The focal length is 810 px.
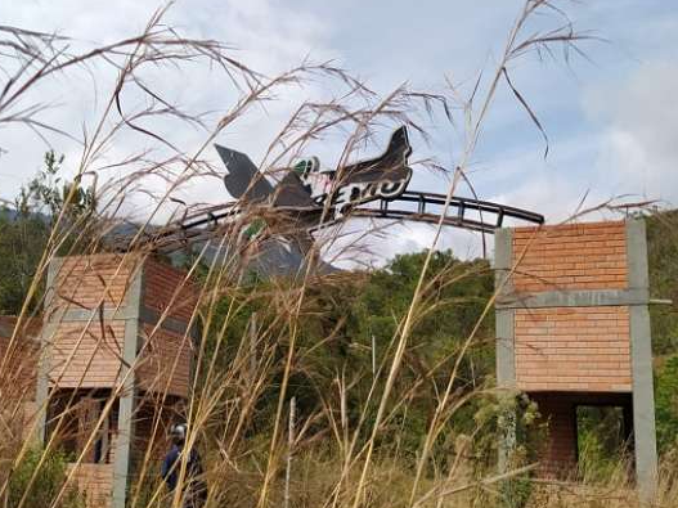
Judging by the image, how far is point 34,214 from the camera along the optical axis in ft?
8.57

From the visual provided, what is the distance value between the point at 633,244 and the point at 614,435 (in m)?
7.15

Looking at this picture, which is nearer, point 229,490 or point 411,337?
point 411,337

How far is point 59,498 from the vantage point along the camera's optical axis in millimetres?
1565

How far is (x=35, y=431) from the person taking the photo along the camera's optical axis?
5.53 ft

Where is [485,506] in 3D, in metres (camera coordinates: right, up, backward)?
(1.05, -1.81, -5.85)

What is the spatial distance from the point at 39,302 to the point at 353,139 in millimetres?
758

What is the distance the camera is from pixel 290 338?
1734mm

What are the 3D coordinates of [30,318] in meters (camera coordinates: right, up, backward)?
(-0.60, -0.12, -1.55)

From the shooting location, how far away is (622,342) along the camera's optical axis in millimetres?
7866

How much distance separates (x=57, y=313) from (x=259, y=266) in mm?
541

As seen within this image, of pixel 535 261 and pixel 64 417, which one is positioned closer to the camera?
pixel 64 417

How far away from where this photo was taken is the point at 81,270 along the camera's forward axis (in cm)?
191

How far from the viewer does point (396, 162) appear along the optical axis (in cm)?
205

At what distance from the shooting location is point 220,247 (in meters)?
1.88

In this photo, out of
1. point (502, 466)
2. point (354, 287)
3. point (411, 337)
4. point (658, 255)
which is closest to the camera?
point (411, 337)

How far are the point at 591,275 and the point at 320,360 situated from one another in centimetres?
655

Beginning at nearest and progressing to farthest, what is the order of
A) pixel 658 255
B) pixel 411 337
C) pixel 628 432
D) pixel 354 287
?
1. pixel 411 337
2. pixel 354 287
3. pixel 628 432
4. pixel 658 255

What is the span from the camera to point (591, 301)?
8.03 m

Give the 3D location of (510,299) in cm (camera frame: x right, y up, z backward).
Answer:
(35, -9, -167)

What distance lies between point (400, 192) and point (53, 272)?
415 inches

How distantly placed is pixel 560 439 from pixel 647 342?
344 cm

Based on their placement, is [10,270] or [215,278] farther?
[10,270]
